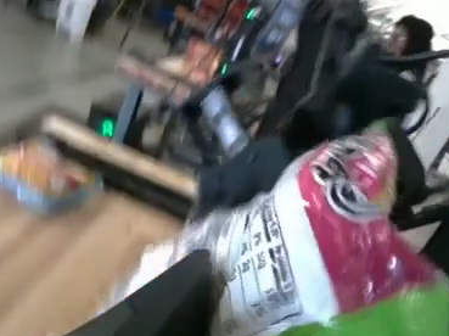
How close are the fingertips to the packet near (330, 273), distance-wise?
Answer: 3.0cm
